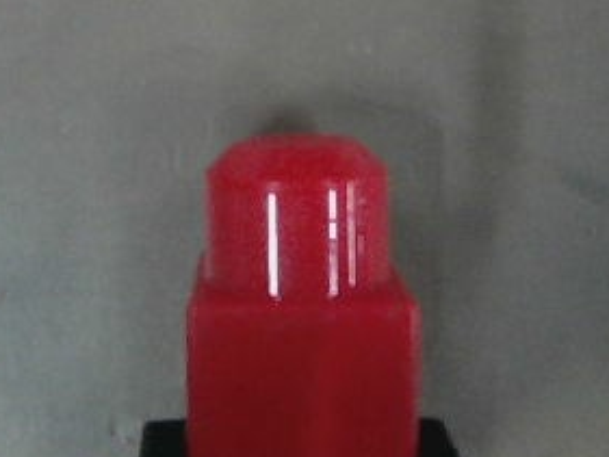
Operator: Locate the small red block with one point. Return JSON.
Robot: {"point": [302, 401]}
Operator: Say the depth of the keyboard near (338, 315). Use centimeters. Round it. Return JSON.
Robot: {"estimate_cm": null}
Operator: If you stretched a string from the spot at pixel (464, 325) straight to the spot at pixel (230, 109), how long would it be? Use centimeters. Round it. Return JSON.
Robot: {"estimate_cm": 5}
